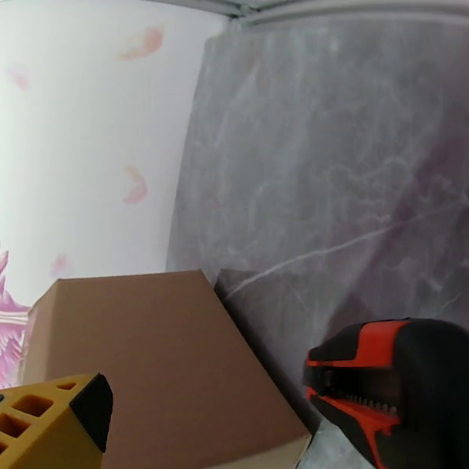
**Question:** Do you need to move left to be aligned with the box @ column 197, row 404?
**Answer:** yes

**Question:** In the gripper's own frame, what's the up/down move from the current aim to the box in inches? Roughly is fine. Write numbers in words.
**Answer:** down by four inches

**Question:** Along the approach vector, what's the offset from the TCP to the box in inches? Roughly is fine. Write numbers in words.
**Answer:** two inches

